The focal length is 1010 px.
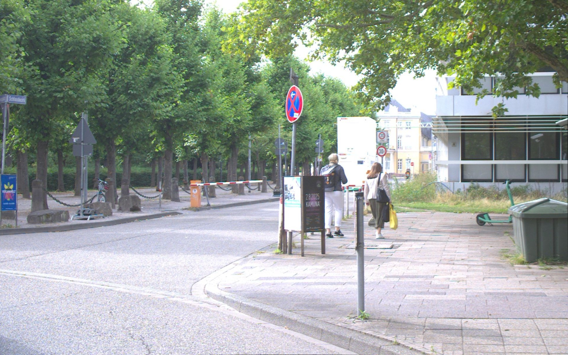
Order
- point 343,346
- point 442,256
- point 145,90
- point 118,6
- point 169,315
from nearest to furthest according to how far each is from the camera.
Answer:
point 343,346 < point 169,315 < point 442,256 < point 118,6 < point 145,90

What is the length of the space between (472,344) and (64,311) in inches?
181

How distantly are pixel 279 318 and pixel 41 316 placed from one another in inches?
97.6

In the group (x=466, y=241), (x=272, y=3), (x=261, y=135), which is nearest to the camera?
(x=466, y=241)

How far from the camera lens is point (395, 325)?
8.60 meters

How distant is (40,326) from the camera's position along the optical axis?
946 cm

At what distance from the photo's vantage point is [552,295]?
10.5 m

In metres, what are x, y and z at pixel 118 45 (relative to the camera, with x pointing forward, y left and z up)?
(32.27, 5.21, 4.07)

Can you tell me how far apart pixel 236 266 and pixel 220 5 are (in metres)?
39.6

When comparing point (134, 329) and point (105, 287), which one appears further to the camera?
point (105, 287)

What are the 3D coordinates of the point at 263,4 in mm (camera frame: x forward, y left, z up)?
(26256, 478, 4349)

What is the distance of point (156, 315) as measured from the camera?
1009cm

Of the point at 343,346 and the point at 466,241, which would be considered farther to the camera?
the point at 466,241

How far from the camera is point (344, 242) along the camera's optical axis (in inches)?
767

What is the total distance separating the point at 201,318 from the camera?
32.2ft

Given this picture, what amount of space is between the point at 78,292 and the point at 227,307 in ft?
7.54

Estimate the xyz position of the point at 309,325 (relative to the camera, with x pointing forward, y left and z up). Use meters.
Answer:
(8.89, -0.24, -1.32)

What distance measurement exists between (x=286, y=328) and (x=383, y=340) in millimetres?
1537

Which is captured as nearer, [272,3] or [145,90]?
[272,3]

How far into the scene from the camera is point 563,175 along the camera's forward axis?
43080mm

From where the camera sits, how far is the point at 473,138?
4378 centimetres

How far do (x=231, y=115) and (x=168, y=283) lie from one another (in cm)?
3555

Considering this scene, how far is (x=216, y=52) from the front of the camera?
44.5 metres
